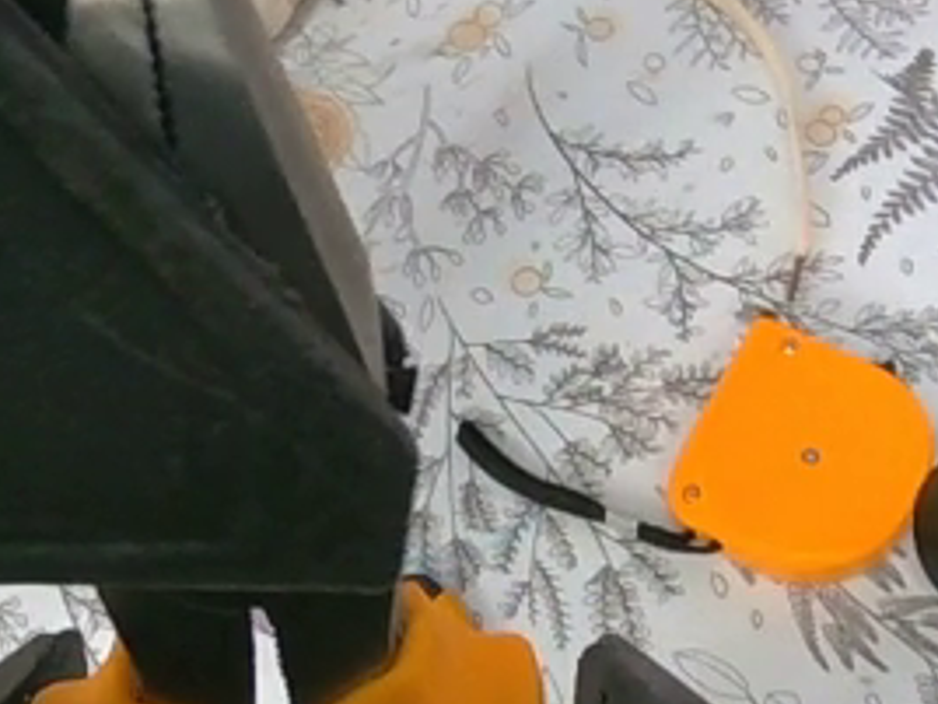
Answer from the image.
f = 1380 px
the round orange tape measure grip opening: 0.057 meters
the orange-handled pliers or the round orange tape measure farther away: the round orange tape measure
